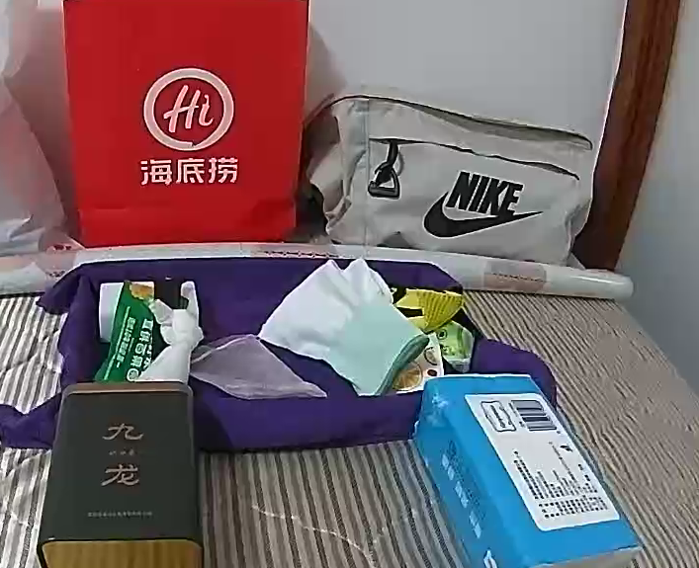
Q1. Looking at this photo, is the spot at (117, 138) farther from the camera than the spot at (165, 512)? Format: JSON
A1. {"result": true}

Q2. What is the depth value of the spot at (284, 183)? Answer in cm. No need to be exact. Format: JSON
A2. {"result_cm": 62}

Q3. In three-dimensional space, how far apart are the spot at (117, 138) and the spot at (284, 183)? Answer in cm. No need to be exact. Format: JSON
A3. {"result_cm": 17}

